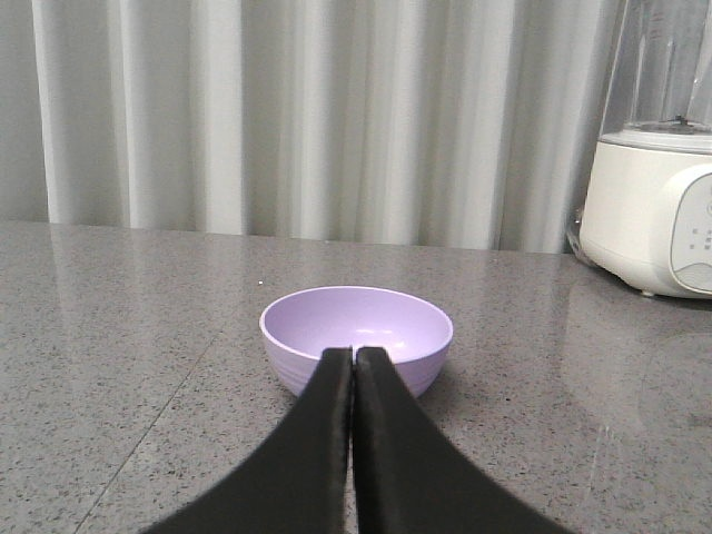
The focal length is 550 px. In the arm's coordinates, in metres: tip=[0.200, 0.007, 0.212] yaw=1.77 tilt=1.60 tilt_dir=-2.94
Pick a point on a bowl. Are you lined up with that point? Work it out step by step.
Bowl: pixel (356, 317)
Where the gripper would land if lowered vertically: below the image
Offset right in the image: about 0.008 m
Offset up in the image: about 0.290 m
Image right, in the arm's axes = (cos(yaw), sin(yaw)) = (cos(1.77), sin(1.77)) = (-0.198, 0.980)
Image up, in the arm's axes = (-sin(yaw), cos(yaw)) = (-0.980, -0.198)
Move = offset right * image right + offset up * image up = 0.008 * (-0.198, 0.980) + 0.290 * (-0.980, -0.198) = (-0.286, -0.050) m
Target = tip + move = (0.200, 0.007) + (-0.286, -0.050) = (-0.086, -0.043) m
Length of the move = sqrt((-0.286)^2 + (-0.050)^2) = 0.290 m
Lined up (within 0.02 m)? 0.290 >= 0.02, so no
